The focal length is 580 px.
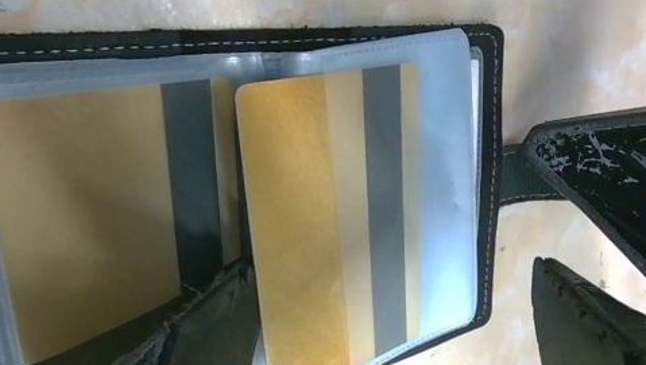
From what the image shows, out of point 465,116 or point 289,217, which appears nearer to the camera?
point 289,217

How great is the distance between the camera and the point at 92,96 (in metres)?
0.120

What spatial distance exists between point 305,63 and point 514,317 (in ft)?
0.464

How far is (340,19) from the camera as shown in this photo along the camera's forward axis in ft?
0.511

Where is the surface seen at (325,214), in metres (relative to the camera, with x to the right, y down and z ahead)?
(0.001, 0.008, 0.151)

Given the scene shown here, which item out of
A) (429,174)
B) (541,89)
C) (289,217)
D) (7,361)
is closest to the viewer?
(7,361)

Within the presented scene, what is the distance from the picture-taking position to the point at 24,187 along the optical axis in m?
0.117

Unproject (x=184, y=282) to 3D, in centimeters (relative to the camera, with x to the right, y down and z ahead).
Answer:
(-3.2, 2.3, 13.9)

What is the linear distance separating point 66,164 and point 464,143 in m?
0.108

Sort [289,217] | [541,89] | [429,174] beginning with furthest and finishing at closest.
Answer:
[541,89] → [429,174] → [289,217]

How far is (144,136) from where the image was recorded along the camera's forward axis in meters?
0.127

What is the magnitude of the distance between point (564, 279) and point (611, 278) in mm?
158

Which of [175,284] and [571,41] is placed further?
[571,41]

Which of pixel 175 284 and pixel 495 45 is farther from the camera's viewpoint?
pixel 495 45

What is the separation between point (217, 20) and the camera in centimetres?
14.1

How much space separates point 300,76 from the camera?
140mm

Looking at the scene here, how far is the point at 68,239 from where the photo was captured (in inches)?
4.85

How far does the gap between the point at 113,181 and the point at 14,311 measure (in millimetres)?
32

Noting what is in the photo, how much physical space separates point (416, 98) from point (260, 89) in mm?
47

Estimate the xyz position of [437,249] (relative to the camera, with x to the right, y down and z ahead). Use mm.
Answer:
(36, 21, 177)

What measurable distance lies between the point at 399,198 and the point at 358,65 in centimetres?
4.0

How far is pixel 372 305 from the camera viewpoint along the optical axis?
167 millimetres

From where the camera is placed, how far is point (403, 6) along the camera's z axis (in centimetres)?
16.5
